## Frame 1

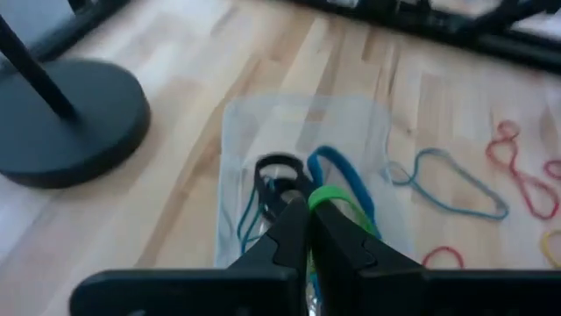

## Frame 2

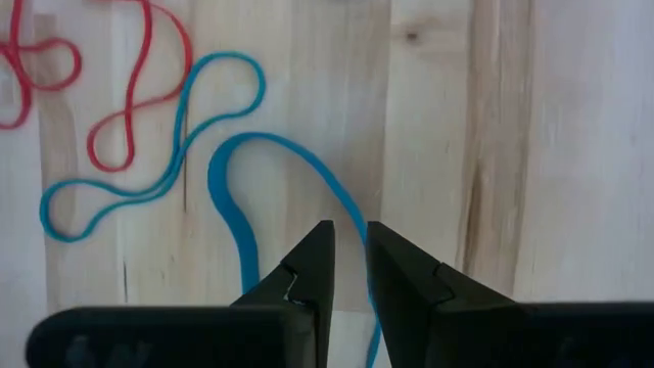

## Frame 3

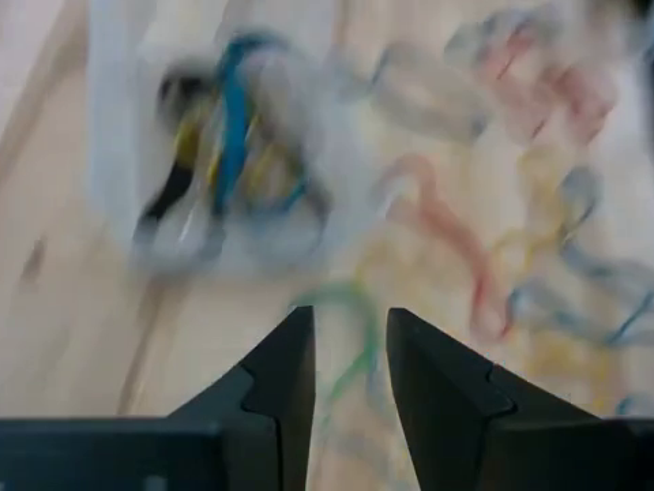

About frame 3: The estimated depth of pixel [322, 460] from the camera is 23 cm.
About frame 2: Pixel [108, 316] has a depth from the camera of 3 cm.
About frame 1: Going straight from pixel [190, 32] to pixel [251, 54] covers 10 cm.
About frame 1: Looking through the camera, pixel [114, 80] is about 30 cm away.
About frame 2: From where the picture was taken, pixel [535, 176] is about 14 cm away.
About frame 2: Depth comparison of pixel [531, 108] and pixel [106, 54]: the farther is pixel [106, 54].
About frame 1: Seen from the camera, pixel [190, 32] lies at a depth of 40 cm.
